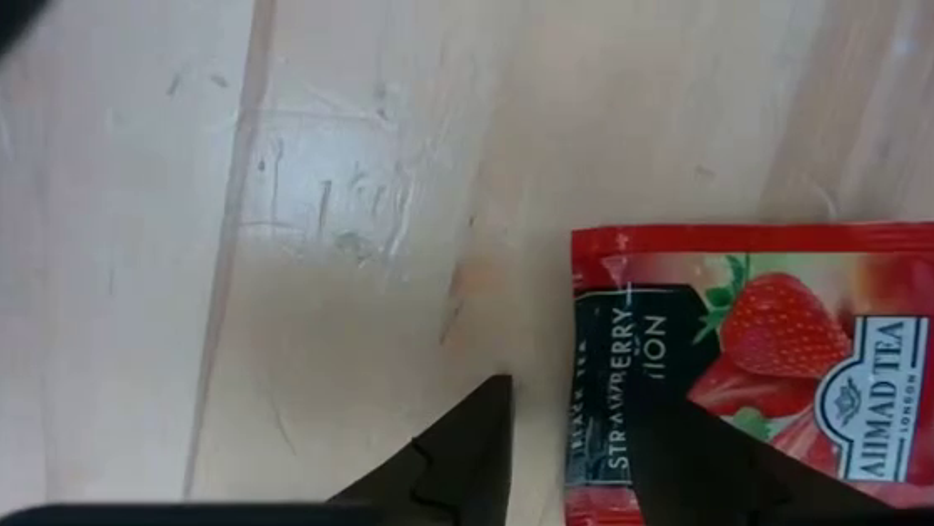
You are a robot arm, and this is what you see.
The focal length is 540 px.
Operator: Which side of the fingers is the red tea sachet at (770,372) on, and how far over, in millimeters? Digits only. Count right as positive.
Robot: 31
